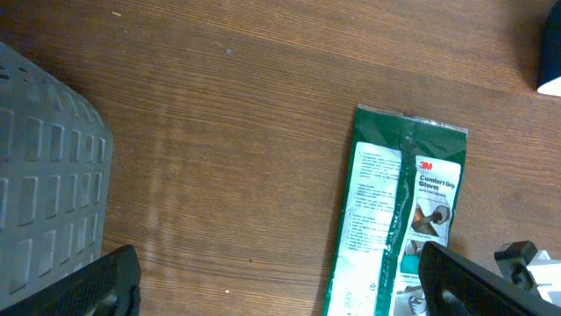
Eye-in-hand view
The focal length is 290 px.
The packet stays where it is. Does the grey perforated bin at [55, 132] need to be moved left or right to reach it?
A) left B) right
B
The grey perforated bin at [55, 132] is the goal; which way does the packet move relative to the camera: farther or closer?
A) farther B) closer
B
